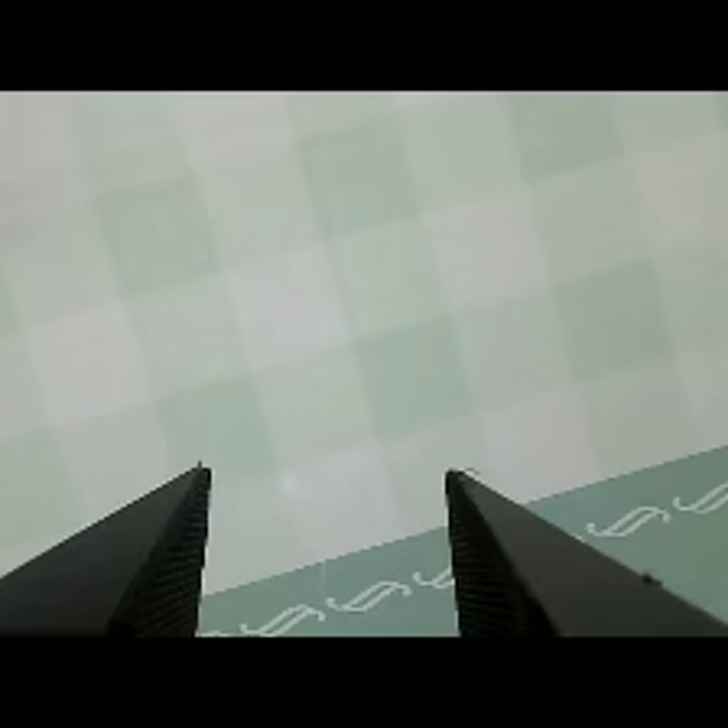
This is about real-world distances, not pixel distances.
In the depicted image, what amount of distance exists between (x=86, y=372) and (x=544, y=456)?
0.573 ft

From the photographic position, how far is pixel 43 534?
0.963ft

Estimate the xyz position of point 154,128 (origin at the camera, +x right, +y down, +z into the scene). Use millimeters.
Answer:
(-67, -90, 284)

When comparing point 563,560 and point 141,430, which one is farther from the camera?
point 141,430

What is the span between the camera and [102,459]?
29.2 centimetres

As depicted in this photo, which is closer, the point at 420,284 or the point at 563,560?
the point at 563,560

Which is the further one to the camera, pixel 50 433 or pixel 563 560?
pixel 50 433

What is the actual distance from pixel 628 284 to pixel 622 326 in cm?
1.6

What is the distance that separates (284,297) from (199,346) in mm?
36

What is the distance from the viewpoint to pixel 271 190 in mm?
287

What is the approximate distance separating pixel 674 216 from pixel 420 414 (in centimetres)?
12.0

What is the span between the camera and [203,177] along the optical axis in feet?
0.938

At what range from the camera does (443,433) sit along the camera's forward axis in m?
0.294

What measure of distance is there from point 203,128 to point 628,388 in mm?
185

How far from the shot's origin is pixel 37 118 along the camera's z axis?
283mm

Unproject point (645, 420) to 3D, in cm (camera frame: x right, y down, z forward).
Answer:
(11.6, 1.7, 29.6)

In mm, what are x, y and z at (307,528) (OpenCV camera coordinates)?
(-12, 57, 296)

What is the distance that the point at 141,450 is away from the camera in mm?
292

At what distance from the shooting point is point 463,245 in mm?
290

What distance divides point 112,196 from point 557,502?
20.2cm

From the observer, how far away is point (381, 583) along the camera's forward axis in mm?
298
